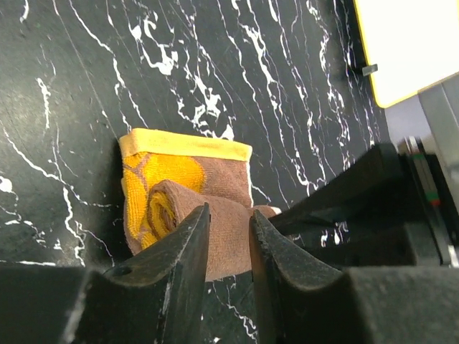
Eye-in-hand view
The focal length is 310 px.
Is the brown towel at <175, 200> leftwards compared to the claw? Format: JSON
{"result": true}
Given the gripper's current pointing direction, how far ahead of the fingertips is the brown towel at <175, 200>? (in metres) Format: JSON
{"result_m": 0.023}
